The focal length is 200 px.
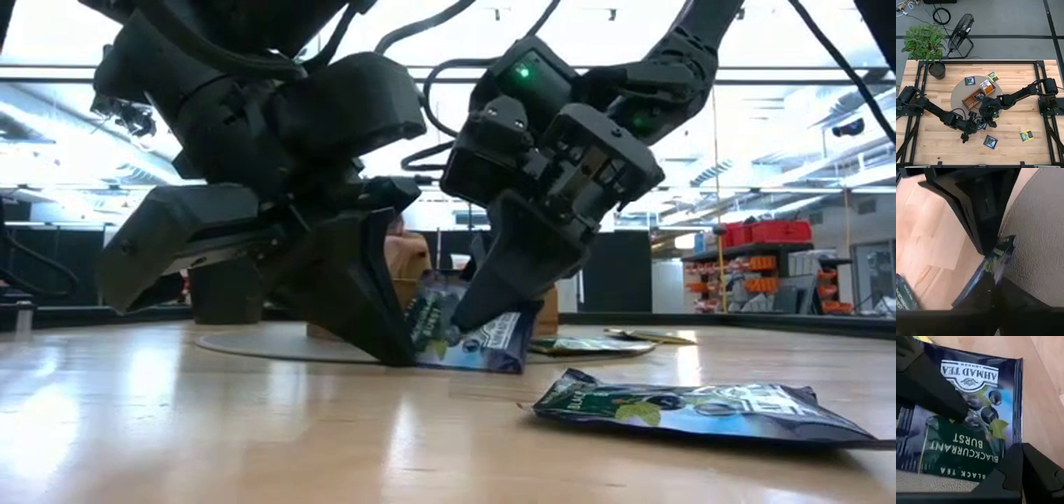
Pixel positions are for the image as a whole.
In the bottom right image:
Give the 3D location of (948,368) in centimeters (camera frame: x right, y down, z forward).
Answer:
(-1.6, -2.7, 10.8)

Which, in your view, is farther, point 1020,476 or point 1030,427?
point 1030,427

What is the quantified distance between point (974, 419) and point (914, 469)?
0.038 meters

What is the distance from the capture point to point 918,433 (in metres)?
0.102

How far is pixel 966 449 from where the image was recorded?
0.103 meters

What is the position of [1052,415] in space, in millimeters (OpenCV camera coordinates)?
(37, -2, 99)

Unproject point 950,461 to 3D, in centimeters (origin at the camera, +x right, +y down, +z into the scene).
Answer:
(-1.5, 2.0, 10.2)

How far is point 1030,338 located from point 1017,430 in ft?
0.177

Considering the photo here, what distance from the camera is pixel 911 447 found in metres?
0.102

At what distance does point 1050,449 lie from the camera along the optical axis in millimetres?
96

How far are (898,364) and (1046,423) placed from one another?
71 mm

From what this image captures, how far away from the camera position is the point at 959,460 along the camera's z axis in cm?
10.2

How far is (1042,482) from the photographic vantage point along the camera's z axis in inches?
2.47

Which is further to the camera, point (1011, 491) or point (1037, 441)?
point (1037, 441)

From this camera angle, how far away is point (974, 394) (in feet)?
0.353

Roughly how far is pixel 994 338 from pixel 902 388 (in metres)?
0.066

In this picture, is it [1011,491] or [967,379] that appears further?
[967,379]

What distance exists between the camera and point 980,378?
4.33 inches

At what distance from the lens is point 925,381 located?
0.085 meters

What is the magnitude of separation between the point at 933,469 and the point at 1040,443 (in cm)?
5.5

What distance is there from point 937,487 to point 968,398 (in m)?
0.053
